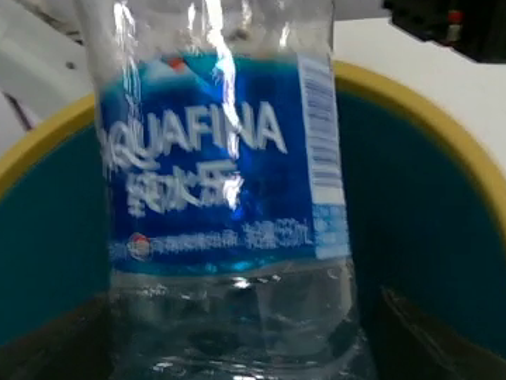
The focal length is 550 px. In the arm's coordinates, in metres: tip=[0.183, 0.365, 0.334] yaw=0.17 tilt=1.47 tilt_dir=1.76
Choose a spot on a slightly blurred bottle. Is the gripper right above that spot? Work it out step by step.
Slightly blurred bottle: at (218, 176)
Spot straight below the gripper: (251, 301)
Offset right in the image ~ 0.001 m
Offset up in the image ~ 0.009 m
Image right, in the arm's axes = (cos(yaw), sin(yaw)) = (cos(0.17), sin(0.17)) = (0.986, 0.169)
Image up, in the arm's axes = (-sin(yaw), cos(yaw)) = (-0.169, 0.986)
Move = offset right * image right + offset up * image up = 0.001 * (0.986, 0.169) + 0.009 * (-0.169, 0.986) = (-0.001, 0.009) m
Target = tip + move = (0.183, 0.365) + (-0.001, 0.009) = (0.182, 0.374) m
Length of the move = sqrt((-0.001)**2 + 0.009**2) = 0.009 m
Lined up (within 0.02 m)? 0.009 < 0.02, so yes
